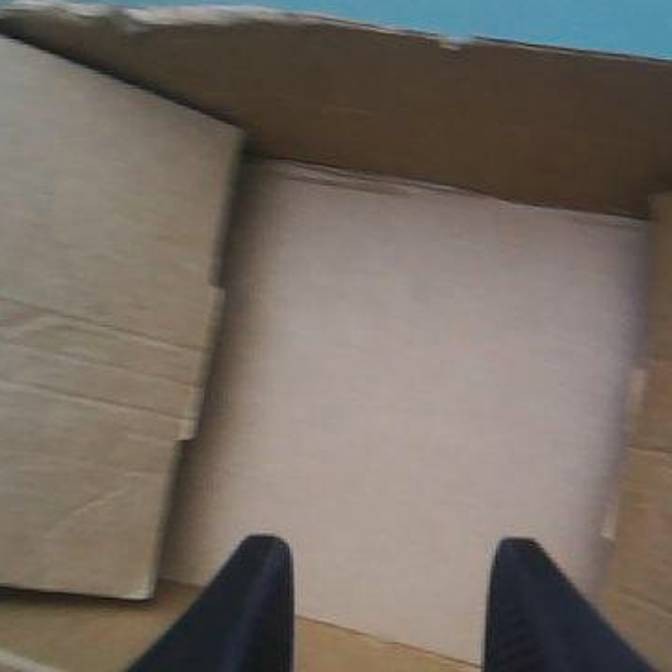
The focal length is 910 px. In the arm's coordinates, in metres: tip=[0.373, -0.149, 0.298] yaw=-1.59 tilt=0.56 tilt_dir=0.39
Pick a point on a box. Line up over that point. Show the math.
Box: at (457, 238)
Spot straight below the gripper: (519, 538)
Offset right in the image ≈ -0.024 m
Offset up in the image ≈ 0.113 m
Image right, in the arm's axes = (cos(yaw), sin(yaw)) = (cos(-1.59), sin(-1.59)) = (-0.019, -1.000)
Image up, in the arm's axes = (-sin(yaw), cos(yaw)) = (1.000, -0.019)
Move = offset right * image right + offset up * image up = -0.024 * (-0.019, -1.000) + 0.113 * (1.000, -0.019) = (0.113, 0.022) m
Target = tip + move = (0.373, -0.149) + (0.113, 0.022) = (0.486, -0.127) m
Distance to move = sqrt(0.113^2 + 0.022^2) = 0.115 m
Lined up before moving (within 0.02 m)? 0.115 >= 0.02, so no
